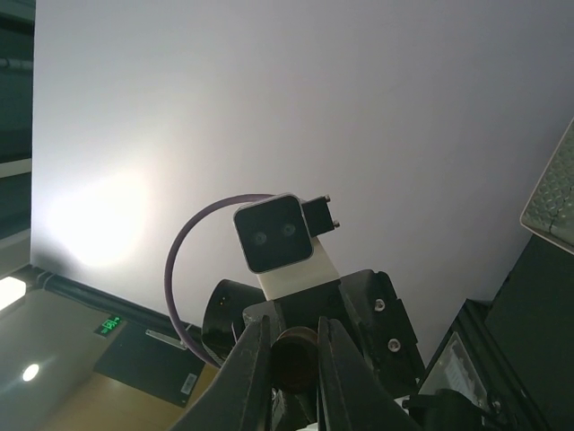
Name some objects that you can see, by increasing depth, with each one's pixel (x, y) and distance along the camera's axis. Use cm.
white textured panel: [429, 127], 59.0 cm
ceiling light: [30, 373], 270.6 cm

